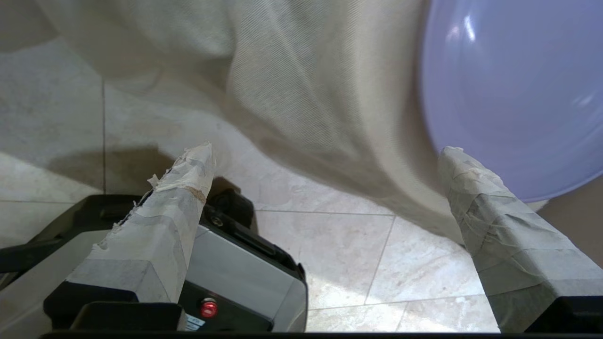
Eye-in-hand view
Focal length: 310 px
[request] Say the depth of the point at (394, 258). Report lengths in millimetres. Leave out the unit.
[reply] 917
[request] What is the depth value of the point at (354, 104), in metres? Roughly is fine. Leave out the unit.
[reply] 0.16
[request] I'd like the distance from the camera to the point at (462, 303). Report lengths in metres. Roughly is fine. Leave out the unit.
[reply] 1.12
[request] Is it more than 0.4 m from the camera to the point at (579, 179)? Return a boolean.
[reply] false
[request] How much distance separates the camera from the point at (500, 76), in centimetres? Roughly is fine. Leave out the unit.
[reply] 18
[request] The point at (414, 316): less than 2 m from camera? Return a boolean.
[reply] true
